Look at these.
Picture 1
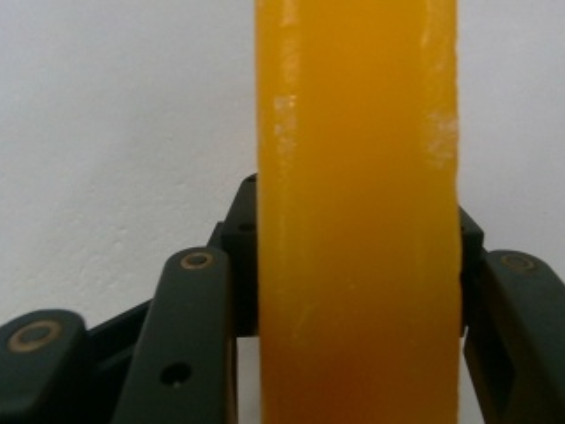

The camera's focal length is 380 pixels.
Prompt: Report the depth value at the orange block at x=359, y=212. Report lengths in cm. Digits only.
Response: 7

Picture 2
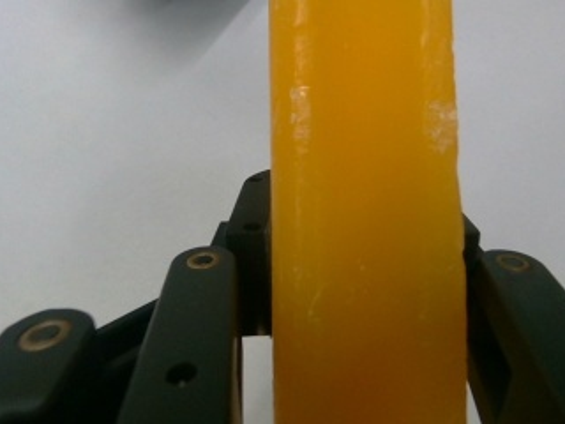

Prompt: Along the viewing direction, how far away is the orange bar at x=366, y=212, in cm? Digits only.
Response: 7

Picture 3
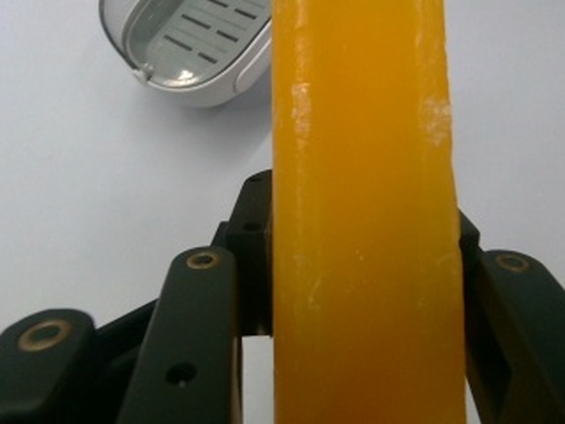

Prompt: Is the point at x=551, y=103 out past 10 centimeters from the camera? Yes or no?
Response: yes

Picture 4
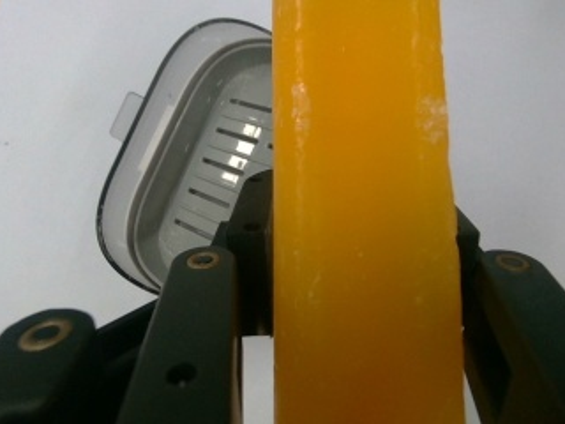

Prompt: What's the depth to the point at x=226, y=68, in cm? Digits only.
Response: 19

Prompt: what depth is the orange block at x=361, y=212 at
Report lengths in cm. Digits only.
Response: 7

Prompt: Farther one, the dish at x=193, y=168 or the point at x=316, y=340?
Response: dish at x=193, y=168

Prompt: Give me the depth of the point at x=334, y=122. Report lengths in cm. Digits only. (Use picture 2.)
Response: 7

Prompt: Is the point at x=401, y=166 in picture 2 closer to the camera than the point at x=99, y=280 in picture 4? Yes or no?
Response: yes

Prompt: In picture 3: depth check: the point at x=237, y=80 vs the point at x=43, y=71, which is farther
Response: point at x=43, y=71

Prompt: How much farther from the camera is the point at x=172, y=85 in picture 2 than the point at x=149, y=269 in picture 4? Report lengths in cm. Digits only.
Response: 4

